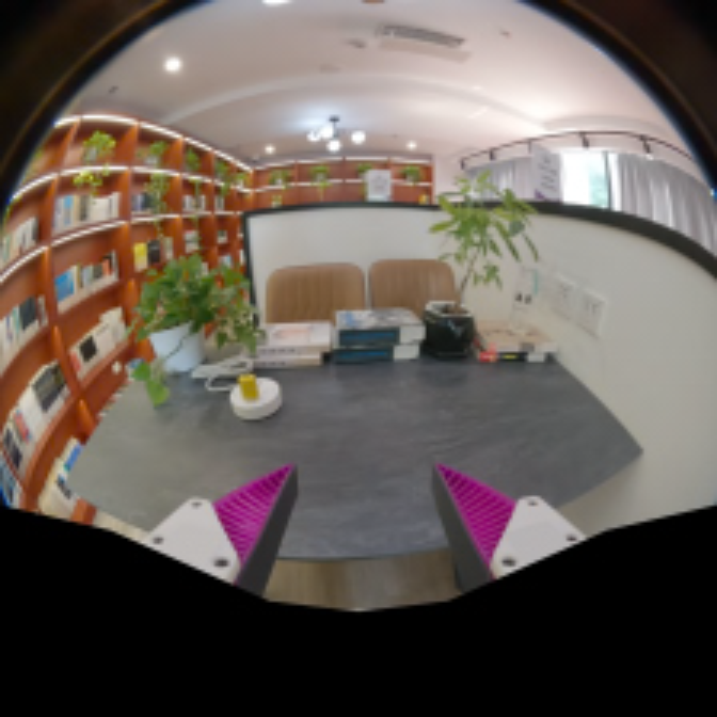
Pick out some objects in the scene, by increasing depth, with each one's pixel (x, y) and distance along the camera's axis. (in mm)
1. yellow cylinder: [248, 382], 465 mm
2. green leafy plant: [174, 296], 499 mm
3. white round device: [270, 395], 500 mm
4. white cable: [232, 366], 607 mm
5. white flower pot: [193, 344], 634 mm
6. black plant pot: [446, 334], 641 mm
7. book: [379, 324], 650 mm
8. book: [395, 350], 664 mm
9. book: [280, 337], 689 mm
10. brown chair: [302, 292], 1110 mm
11. brown chair: [395, 283], 1215 mm
12. green leafy plant: [193, 161], 1954 mm
13. green leafy plant: [318, 174], 4083 mm
14. green leafy plant: [411, 174], 4132 mm

